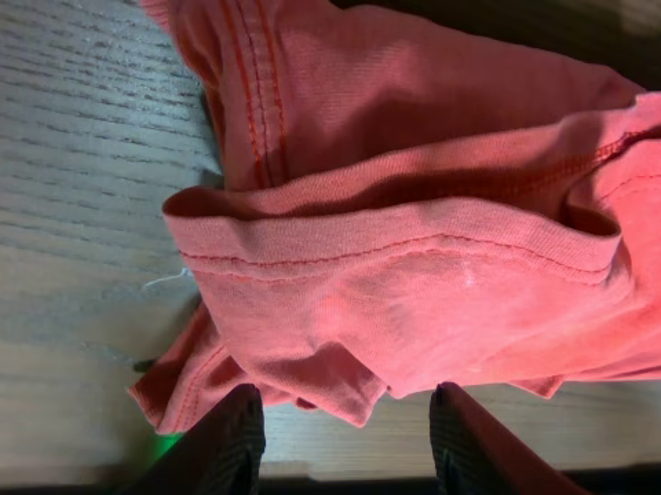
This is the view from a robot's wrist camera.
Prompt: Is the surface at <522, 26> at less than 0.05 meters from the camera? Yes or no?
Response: No.

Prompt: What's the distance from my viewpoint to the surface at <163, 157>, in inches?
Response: 5.4 inches.

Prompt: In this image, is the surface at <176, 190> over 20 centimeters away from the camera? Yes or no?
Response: No.

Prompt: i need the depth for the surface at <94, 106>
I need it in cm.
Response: 12.4 centimeters.

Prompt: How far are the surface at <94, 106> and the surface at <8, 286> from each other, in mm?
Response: 82 millimeters.

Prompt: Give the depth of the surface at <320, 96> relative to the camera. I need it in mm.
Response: 104 millimeters.

